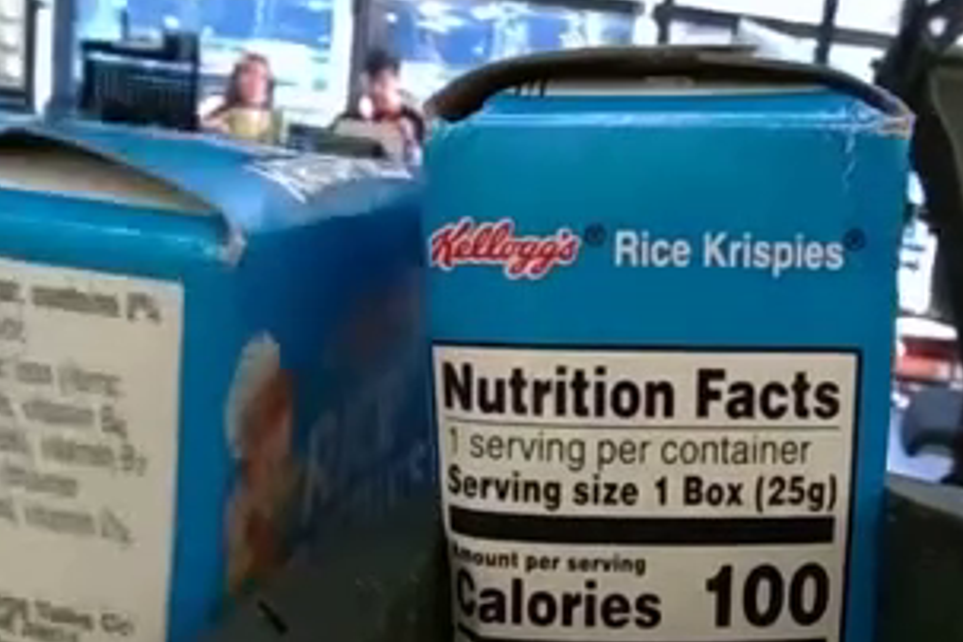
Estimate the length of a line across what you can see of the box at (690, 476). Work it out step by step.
Actual size ≈ 3.7 cm
Opposite edges: (440, 476), (881, 476)
Size in pixels = 881 - 440 = 441 px
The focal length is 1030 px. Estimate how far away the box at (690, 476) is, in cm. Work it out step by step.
Distance from the camera = focal length * actual size / size in pixels = 1030 * 3.7 / 441 = 8.6 cm
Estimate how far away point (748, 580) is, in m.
0.087
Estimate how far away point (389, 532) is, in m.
0.089
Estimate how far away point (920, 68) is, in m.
0.644
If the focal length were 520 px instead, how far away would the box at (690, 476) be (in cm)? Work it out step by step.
Distance from the camera = focal length * actual size / size in pixels = 520 * 3.7 / 441 = 4.4 cm
